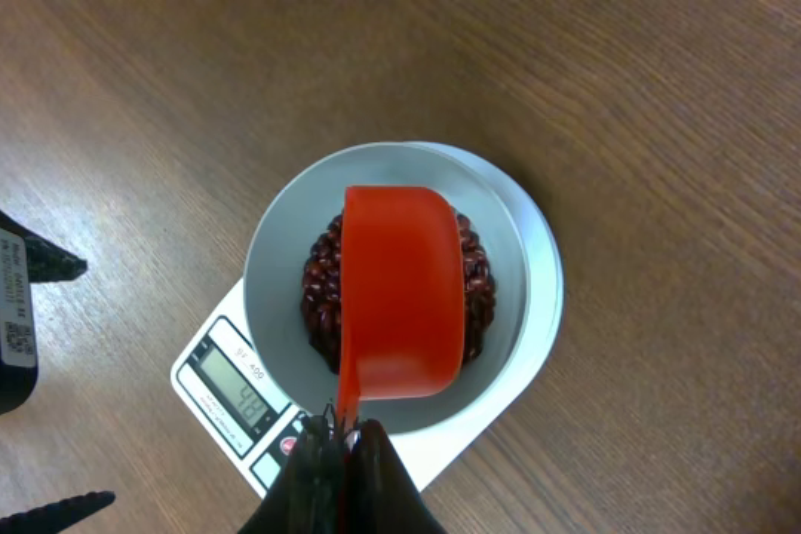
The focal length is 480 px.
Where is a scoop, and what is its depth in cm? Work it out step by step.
Position in the image: (401, 266)
Edge pixels: (399, 398), (405, 187)
Span in pixels = sqrt((405 - 399)^2 + (398 - 187)^2) = 211 px
True span: about 5.5 cm
Distance from the camera = focal length * true span / span in pixels = 480 * 5.5 / 211 = 12.5 cm
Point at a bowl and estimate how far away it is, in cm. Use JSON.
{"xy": [380, 163], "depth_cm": 20.8}
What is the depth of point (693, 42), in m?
0.249
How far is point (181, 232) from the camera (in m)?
0.328
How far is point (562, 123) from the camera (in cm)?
26.3
